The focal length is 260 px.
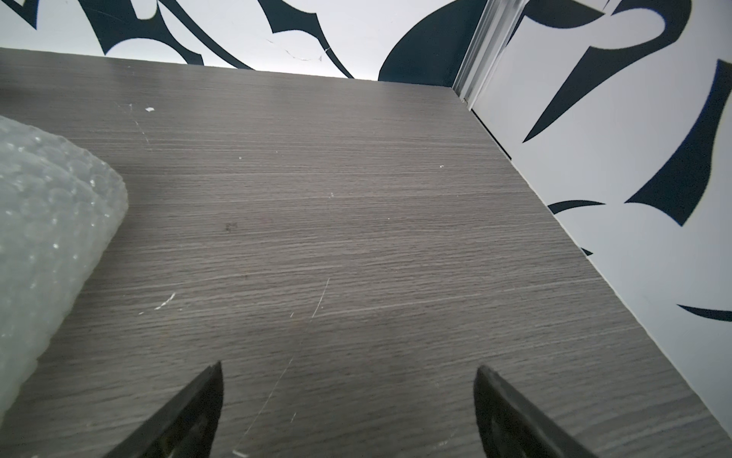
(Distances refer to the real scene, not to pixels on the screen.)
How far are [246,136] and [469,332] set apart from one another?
10.21 inches

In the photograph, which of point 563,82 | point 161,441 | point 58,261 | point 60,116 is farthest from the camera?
point 563,82

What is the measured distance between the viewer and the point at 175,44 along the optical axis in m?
0.351

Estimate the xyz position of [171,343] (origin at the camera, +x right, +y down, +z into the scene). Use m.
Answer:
(-0.098, 0.057, 0.138)

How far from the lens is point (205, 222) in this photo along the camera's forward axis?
0.189 metres

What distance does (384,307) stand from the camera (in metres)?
0.170

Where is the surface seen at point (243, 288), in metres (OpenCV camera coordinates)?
(-0.070, 0.034, 0.163)

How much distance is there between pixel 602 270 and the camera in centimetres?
28.1

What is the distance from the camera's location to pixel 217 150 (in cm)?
24.3

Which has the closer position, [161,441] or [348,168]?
[161,441]

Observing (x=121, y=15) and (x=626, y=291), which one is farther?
(x=121, y=15)

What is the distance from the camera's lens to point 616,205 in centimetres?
27.2

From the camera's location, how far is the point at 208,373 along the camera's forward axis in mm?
85

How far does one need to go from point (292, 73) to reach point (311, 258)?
307 millimetres

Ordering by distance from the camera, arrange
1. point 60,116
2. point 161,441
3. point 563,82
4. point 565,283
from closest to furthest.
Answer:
point 161,441 → point 565,283 → point 60,116 → point 563,82

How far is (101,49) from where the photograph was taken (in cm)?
33.9

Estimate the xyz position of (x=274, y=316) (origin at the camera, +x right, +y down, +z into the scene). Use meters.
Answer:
(-0.048, 0.048, 0.155)

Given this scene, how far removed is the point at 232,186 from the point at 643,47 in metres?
0.404

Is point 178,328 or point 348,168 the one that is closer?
point 178,328

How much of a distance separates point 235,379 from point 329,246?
9.6 cm

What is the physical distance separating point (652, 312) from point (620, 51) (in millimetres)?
243

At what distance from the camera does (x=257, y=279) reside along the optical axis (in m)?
0.168

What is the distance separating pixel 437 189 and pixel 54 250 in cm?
27.4
